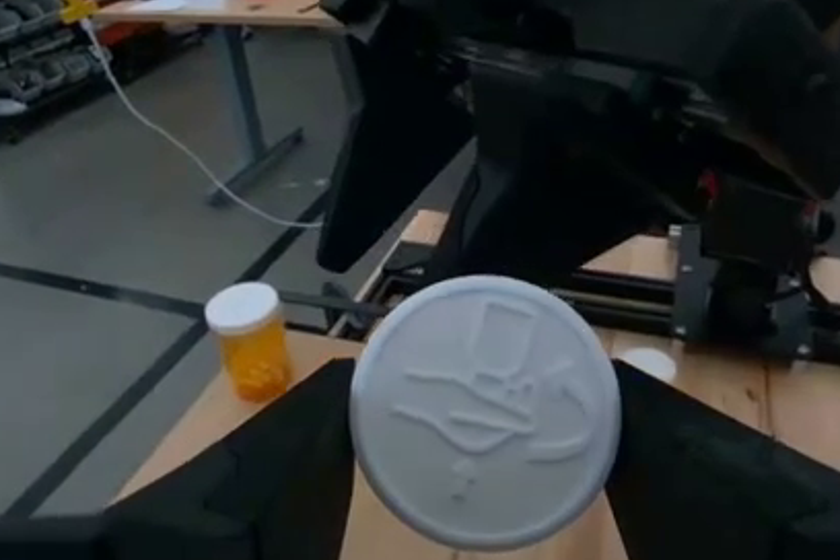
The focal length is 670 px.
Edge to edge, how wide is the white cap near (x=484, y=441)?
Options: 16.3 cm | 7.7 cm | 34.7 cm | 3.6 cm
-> 3.6 cm
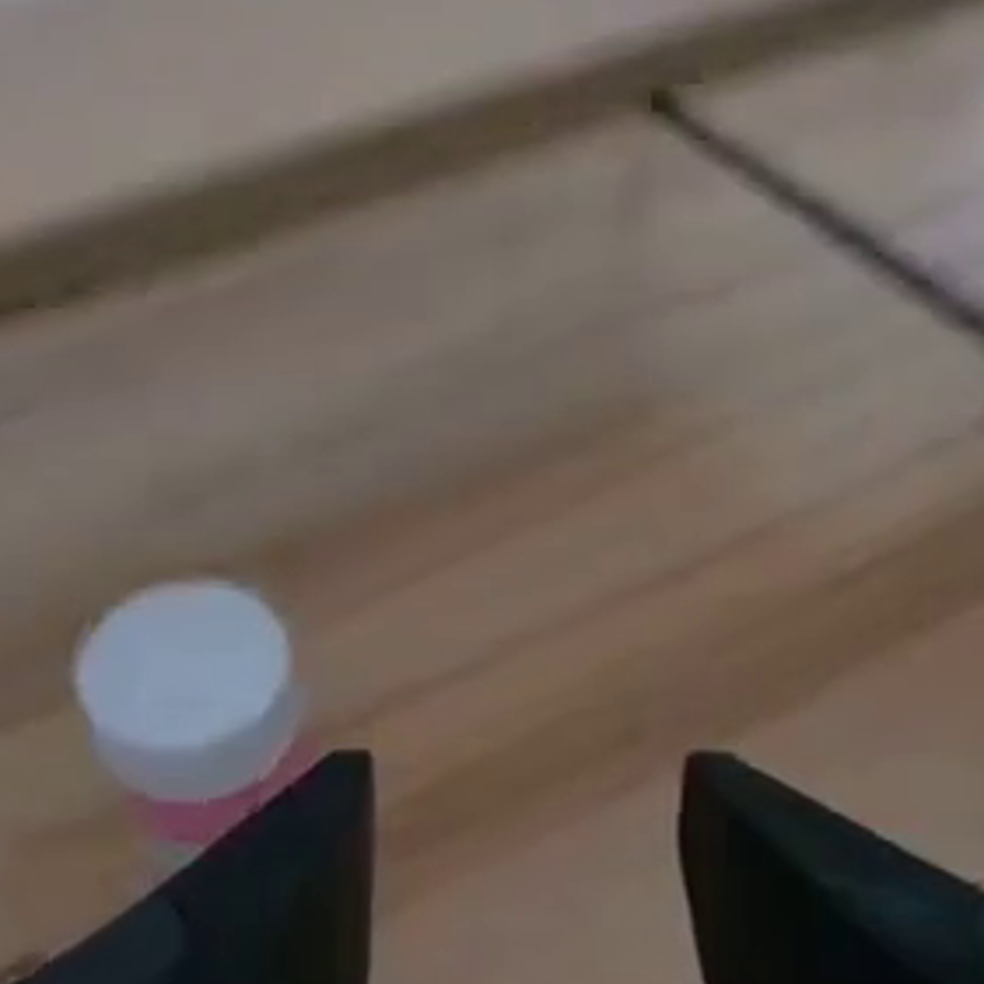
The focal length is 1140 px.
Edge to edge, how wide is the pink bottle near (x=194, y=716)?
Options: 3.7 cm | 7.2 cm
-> 3.7 cm
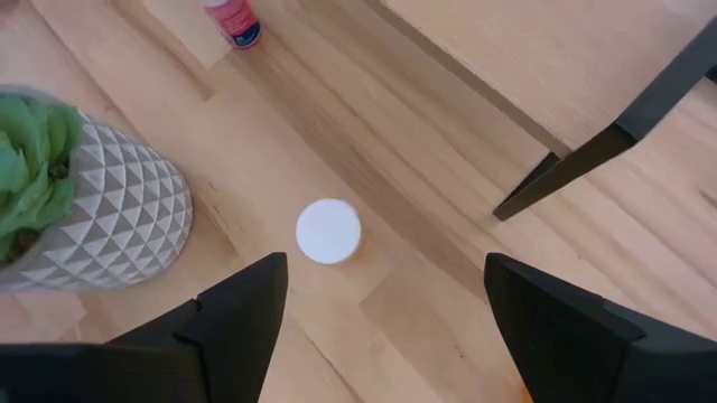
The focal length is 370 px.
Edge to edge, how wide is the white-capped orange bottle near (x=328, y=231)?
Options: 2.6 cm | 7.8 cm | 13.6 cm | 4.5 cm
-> 4.5 cm
